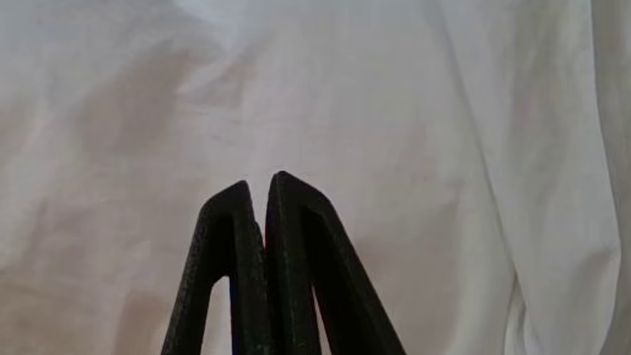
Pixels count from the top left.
Question: distance camera pixel [483, 157]
Answer: 13.9 in.

Question: Could you tell me how far apart pixel [483, 157] and pixel [3, 73] really are?
Answer: 8.9 in.

Question: Depth of pixel [230, 154] from the viewer?
Answer: 14.6 in.

Question: Based on this photo, what's the distance between pixel [120, 133] and pixel [81, 265]?
Answer: 2.7 in.

Question: Which one is less deep in the scene, pixel [135, 17] or pixel [81, 265]?
Answer: Pixel [81, 265].

Question: What distance is there between pixel [230, 154] and pixel [420, 35]?
Answer: 4.3 in.

